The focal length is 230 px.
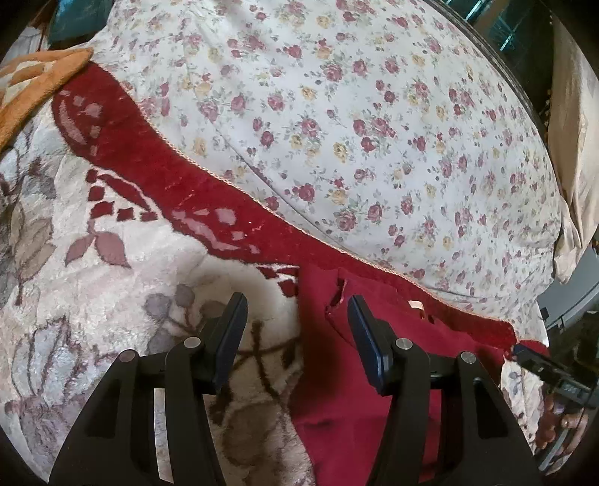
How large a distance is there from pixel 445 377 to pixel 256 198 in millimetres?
323

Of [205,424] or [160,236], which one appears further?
[160,236]

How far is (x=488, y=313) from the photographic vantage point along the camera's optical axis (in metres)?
0.457

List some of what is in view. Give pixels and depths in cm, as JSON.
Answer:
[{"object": "plush blanket", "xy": [124, 261], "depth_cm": 16.6}]

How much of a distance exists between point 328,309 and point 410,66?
40.5 centimetres

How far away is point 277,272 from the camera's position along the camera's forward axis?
0.814ft

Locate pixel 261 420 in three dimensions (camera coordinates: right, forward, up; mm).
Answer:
(-25, 130, -127)

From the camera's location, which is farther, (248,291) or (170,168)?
(170,168)

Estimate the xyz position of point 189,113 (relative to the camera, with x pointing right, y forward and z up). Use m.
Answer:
(-0.158, 0.276, 0.196)

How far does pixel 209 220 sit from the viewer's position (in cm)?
24.8

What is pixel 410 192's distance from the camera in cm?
34.1

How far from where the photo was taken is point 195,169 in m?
0.298

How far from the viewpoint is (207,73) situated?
260 millimetres

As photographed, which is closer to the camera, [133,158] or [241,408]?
[241,408]

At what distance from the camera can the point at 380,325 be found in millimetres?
89

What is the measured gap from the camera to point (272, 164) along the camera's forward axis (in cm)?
31.3

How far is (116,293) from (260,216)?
0.212 metres

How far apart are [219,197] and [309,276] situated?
155mm
